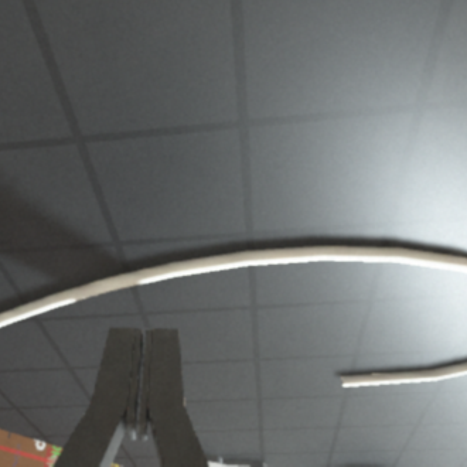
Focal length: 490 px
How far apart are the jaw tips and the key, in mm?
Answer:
146 millimeters
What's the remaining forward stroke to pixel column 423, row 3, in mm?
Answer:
9 millimeters
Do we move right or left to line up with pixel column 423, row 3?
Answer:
right
